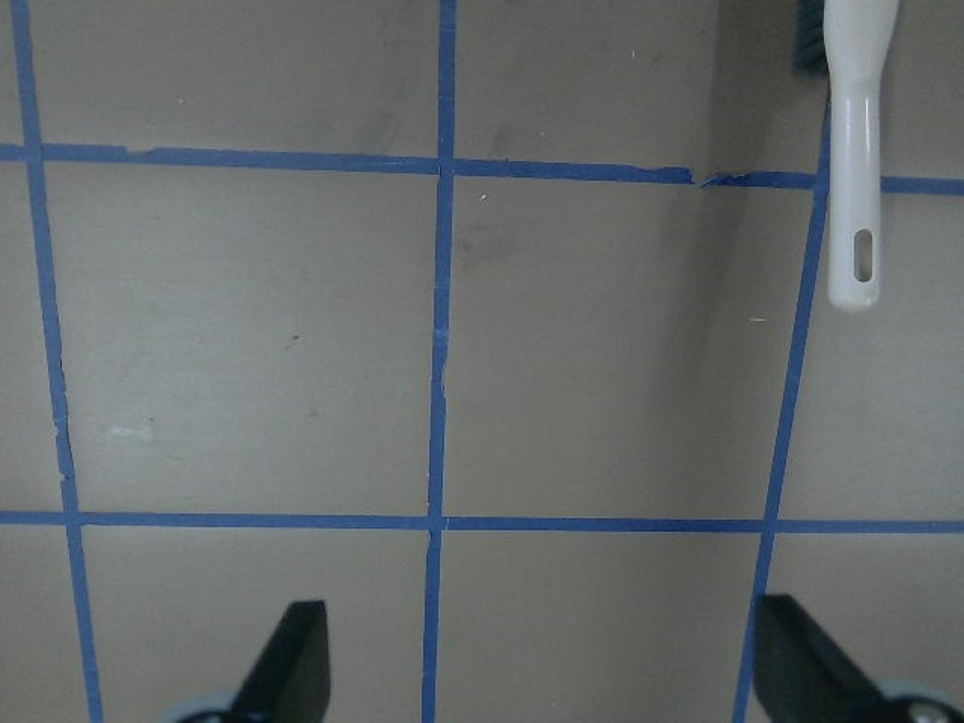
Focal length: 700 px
Prompt: Fingertips: closer than 0.2 m to the white brush handle? Reply YES or NO.
Response: NO

